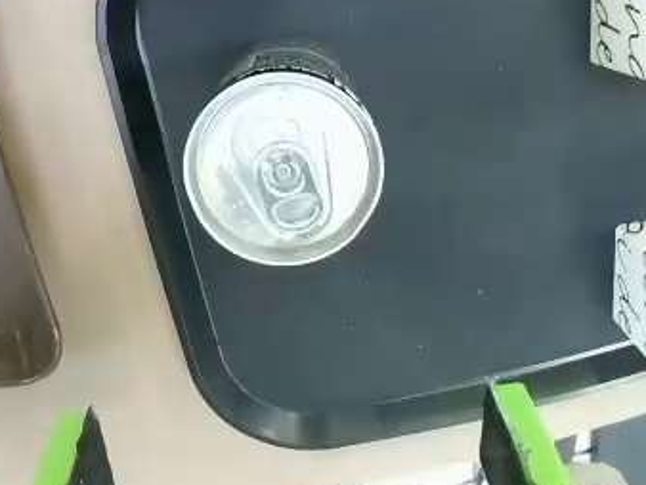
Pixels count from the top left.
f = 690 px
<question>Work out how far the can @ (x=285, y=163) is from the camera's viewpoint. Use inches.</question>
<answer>It's 7.0 in away.</answer>
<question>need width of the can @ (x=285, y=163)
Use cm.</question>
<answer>I'd say 5.3 cm.</answer>
